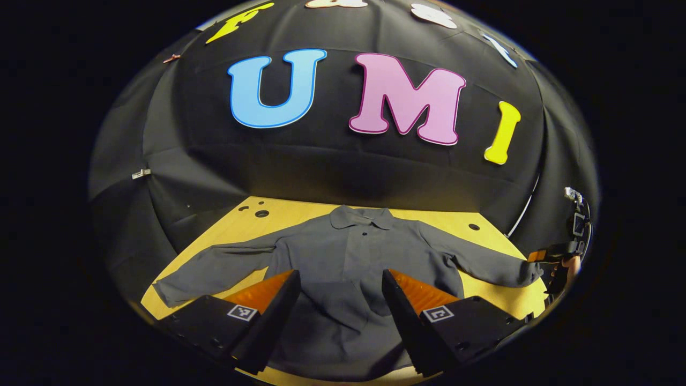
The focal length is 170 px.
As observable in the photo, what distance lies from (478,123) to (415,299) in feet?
1.98

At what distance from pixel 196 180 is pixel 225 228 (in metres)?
0.32

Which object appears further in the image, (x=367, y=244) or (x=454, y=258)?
(x=367, y=244)

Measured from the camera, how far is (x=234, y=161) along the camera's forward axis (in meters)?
0.56

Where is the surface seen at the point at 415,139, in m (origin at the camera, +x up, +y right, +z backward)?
(0.196, 0.220, -0.467)

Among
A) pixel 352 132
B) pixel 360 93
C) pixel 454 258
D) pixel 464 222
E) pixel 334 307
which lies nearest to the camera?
pixel 334 307

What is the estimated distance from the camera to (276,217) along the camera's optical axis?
22.92 inches

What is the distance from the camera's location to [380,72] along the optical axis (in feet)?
1.14

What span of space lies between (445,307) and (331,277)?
31.2 cm

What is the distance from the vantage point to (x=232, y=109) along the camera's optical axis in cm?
41.5

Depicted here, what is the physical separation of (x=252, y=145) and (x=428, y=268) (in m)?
0.68

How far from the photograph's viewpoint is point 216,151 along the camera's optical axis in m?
0.52

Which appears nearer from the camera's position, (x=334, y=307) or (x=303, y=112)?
(x=334, y=307)

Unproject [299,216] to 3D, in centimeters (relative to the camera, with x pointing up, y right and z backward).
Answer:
(-8.3, -15.8, -60.1)

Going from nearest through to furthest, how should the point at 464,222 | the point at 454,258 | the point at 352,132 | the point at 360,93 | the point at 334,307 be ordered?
the point at 334,307 → the point at 454,258 → the point at 360,93 → the point at 352,132 → the point at 464,222

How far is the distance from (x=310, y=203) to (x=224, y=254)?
41.9 cm

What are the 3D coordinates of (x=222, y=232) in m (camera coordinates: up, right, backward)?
(-0.138, -0.406, -0.461)

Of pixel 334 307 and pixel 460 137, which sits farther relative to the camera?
pixel 460 137

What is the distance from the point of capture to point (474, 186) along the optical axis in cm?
54.6

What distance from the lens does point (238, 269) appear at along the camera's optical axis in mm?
315

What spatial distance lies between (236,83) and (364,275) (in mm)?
737

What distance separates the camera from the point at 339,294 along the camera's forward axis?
0.808 feet

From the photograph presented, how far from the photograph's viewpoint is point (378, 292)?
26.8 centimetres
